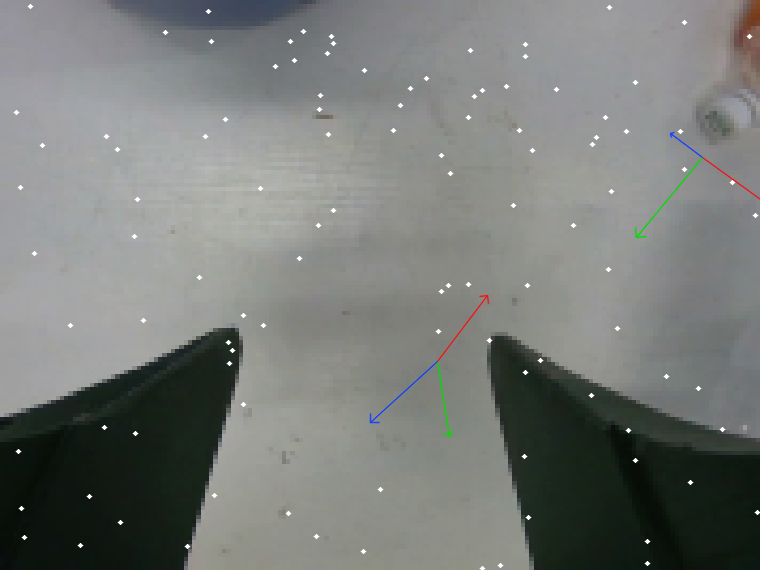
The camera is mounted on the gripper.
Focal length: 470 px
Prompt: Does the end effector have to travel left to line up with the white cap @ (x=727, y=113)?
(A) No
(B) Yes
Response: (A)

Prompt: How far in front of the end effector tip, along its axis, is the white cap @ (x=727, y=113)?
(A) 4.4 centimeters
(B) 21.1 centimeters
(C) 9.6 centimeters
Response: (B)

